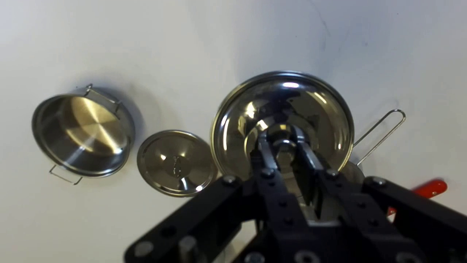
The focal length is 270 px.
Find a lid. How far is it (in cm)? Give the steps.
Pixel: (281, 99)
Opposite edges: (211, 130), (351, 116)
Apparent size = sqrt((351 - 211)**2 + (130 - 116)**2) = 141 px
True size ~ 10.0 cm
Depth = focal length * true size / apparent size = 270 * 10.0 / 141 = 19.1 cm
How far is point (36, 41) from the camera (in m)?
0.270
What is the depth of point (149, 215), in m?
0.377
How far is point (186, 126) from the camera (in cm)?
30.0
